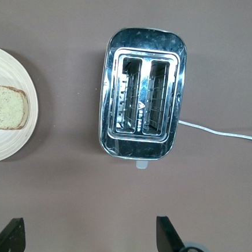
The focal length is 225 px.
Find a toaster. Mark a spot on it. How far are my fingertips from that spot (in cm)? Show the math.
Where the fingertips would meet: at (90, 221), depth ≈ 16.4 cm
Toaster: at (144, 93), depth ≈ 42.5 cm
Ahead = object depth - fingertip depth = 42.5 - 16.4 = 26.1 cm
Right of the fingertips ≈ 8.5 cm
Down from the fingertips ≈ -14.8 cm
Distance = √(ahead² + right² + down²) = √(26.1² + 8.5² + (-14.8)²) = 31.2 cm
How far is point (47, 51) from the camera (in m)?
0.574
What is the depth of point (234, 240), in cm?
68.7
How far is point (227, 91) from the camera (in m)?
0.600
